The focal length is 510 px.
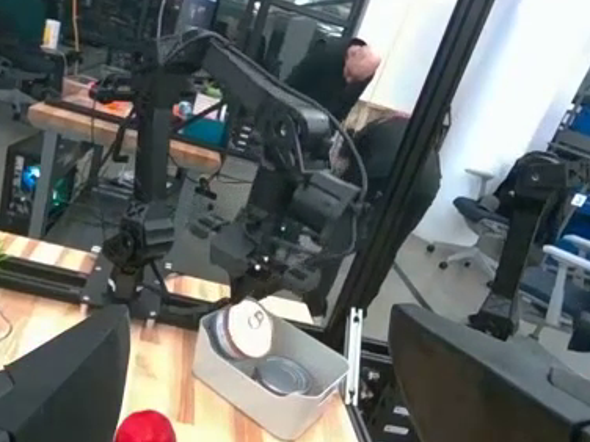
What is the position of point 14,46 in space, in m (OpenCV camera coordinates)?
(-2.123, -1.338, 3.631)

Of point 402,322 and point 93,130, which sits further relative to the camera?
point 93,130

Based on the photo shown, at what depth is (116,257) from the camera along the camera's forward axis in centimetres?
76.2

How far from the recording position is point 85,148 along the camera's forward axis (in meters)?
2.739

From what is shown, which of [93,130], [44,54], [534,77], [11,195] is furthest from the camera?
[534,77]

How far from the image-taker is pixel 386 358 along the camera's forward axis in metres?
0.911

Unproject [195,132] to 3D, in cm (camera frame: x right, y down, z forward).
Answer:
(-41.7, -36.8, 209.3)

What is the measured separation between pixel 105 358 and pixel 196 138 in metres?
2.067

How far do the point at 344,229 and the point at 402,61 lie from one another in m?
4.234

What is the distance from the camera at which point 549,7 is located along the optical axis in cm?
386.3

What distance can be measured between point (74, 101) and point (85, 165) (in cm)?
94.5

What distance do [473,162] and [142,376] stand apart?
12.944 feet

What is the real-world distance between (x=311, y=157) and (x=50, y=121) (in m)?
1.541

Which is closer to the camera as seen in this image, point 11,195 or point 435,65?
point 435,65

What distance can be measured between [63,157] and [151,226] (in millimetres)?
1810

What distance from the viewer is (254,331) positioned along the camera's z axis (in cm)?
70.3

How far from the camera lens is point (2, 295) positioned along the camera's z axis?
71.5cm

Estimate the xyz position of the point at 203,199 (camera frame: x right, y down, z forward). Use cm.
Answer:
(-69.5, -15.8, 377.7)

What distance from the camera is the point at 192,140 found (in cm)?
207.5

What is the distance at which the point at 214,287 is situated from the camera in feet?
3.166

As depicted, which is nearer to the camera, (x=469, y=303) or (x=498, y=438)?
(x=498, y=438)

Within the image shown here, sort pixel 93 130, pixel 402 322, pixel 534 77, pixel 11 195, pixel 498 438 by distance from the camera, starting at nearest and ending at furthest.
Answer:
pixel 498 438 < pixel 402 322 < pixel 93 130 < pixel 11 195 < pixel 534 77

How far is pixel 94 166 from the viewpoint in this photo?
294.6cm
